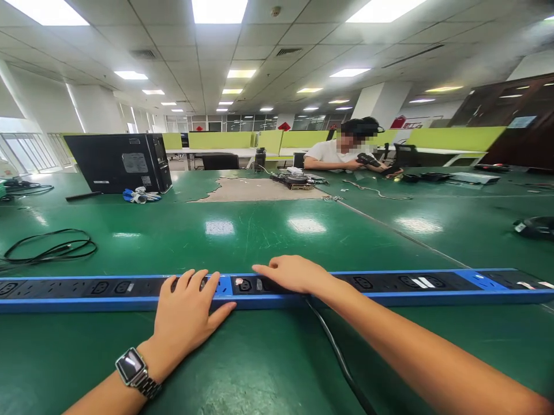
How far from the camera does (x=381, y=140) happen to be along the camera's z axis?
508.1 centimetres

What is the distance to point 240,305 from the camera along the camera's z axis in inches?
11.68

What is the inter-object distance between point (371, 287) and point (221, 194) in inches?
28.25

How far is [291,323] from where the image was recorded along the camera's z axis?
30.8 cm

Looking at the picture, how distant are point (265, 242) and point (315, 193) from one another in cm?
58.9

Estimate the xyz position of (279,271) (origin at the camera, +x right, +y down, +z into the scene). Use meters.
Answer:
(0.002, 0.139, 0.310)

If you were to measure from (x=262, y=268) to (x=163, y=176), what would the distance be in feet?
2.616

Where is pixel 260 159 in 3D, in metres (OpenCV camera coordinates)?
(-0.132, -0.495, 1.455)

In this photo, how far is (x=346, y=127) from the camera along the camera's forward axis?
1.680m

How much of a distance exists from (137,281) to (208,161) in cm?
190.5

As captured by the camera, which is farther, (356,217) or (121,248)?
(356,217)

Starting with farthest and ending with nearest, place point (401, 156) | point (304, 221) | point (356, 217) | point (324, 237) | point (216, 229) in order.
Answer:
point (401, 156) → point (356, 217) → point (304, 221) → point (324, 237) → point (216, 229)

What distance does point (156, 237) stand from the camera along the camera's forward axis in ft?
1.488

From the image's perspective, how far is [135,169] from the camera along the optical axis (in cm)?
71.7

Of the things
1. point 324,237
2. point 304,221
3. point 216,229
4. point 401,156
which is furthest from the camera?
point 401,156

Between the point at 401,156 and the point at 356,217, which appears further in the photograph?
the point at 401,156

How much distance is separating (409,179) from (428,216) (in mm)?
699

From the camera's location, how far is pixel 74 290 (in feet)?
0.690

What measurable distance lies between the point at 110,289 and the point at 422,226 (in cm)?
94.2

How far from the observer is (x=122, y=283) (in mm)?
249

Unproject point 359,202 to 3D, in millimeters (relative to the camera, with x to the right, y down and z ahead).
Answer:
(343, -30, 992)

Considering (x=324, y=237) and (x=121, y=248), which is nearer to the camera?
(x=121, y=248)

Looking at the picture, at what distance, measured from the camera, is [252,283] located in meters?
0.324
